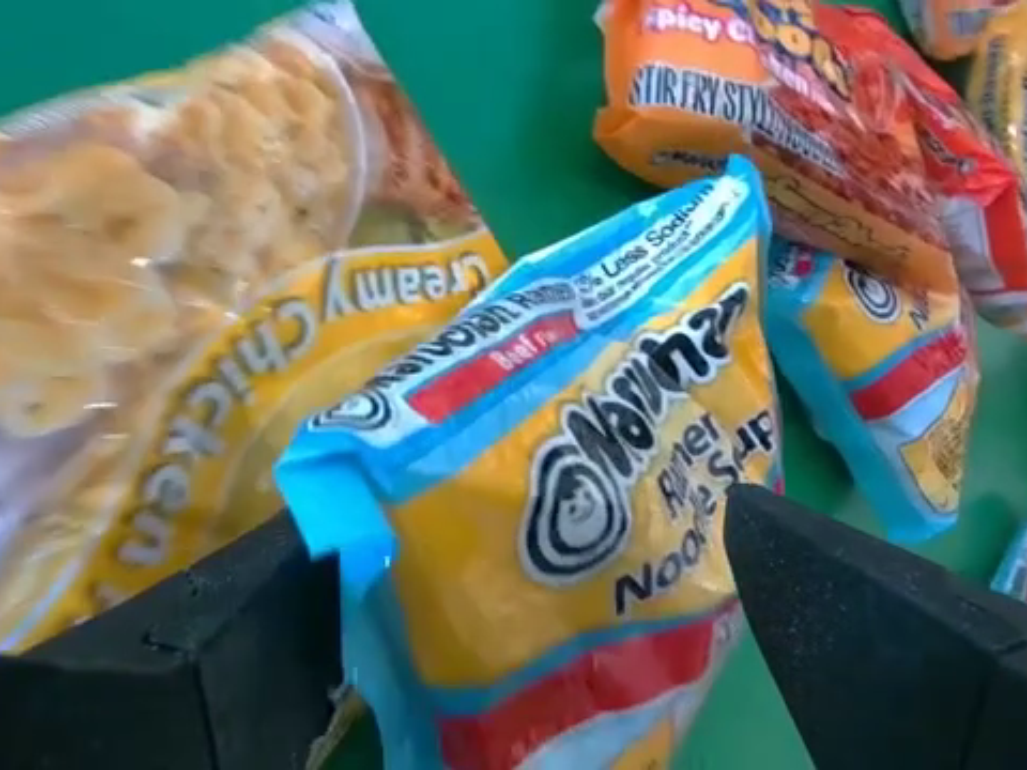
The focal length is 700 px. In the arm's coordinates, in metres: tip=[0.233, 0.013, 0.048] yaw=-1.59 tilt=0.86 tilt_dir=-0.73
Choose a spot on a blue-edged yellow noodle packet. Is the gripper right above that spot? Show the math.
Blue-edged yellow noodle packet: at (585, 493)
Spot straight below the gripper: (547, 512)
Offset right in the image ≈ -0.005 m (measured in the arm's xy plane; from this camera angle, the point appears right of the landing spot)
Offset up in the image ≈ 0.001 m
Image right, in the arm's axes = (cos(yaw), sin(yaw)) = (cos(-1.59), sin(-1.59)) = (-0.019, -1.000)
Image up, in the arm's axes = (-sin(yaw), cos(yaw)) = (1.000, -0.019)
Move = offset right × image right + offset up × image up = -0.005 × (-0.019, -1.000) + 0.001 × (1.000, -0.019) = (0.001, 0.005) m
New position = tip + move = (0.233, 0.013) + (0.001, 0.005) = (0.234, 0.018) m
Distance to move = √(0.001² + 0.005²) = 0.005 m
Lined up (within 0.02 m)? 0.005 < 0.02, so yes
